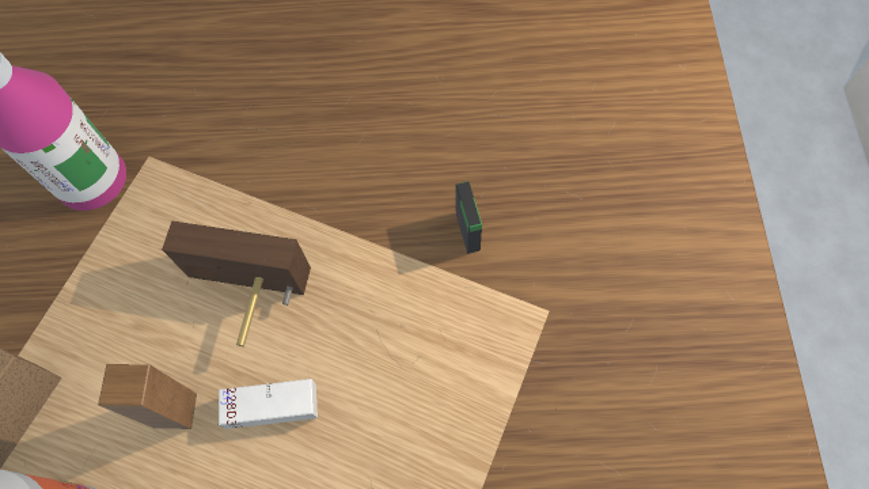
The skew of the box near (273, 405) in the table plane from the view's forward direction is 87 deg.
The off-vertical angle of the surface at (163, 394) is 0 deg.
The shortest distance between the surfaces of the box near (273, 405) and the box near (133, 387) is 0.9 inches.
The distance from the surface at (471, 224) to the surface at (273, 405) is 7.7 inches.
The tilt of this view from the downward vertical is 23 deg.
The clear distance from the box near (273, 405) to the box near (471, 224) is 6.2 inches.
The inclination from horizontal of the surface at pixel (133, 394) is 0 deg.
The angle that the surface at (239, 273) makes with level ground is 90 deg.
